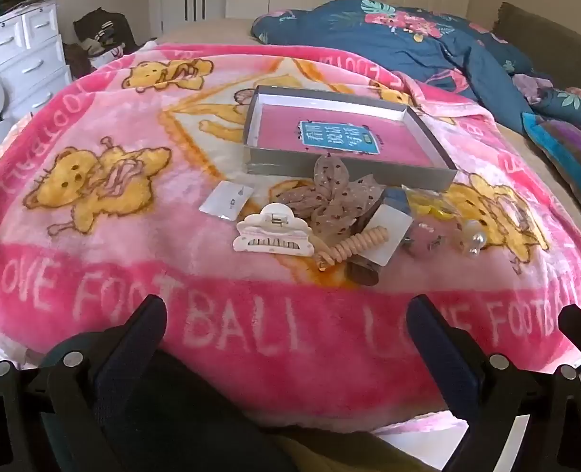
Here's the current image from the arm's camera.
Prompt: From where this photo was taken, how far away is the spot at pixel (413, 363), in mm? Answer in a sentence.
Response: The estimated depth of the spot at pixel (413, 363) from the camera is 227 mm.

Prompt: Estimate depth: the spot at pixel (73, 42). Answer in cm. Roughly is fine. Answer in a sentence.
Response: Looking through the camera, the spot at pixel (73, 42) is about 133 cm away.

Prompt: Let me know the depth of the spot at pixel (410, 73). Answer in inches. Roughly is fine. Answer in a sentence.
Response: The camera sees the spot at pixel (410, 73) at a depth of 26 in.

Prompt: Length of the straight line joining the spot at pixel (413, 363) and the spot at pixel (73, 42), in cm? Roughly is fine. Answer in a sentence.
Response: The real-world distance between the spot at pixel (413, 363) and the spot at pixel (73, 42) is approximately 252 cm.

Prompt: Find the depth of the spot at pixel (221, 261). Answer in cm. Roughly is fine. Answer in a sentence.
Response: The range from the camera to the spot at pixel (221, 261) is 27 cm.

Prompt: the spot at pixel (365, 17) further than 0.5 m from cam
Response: Yes.

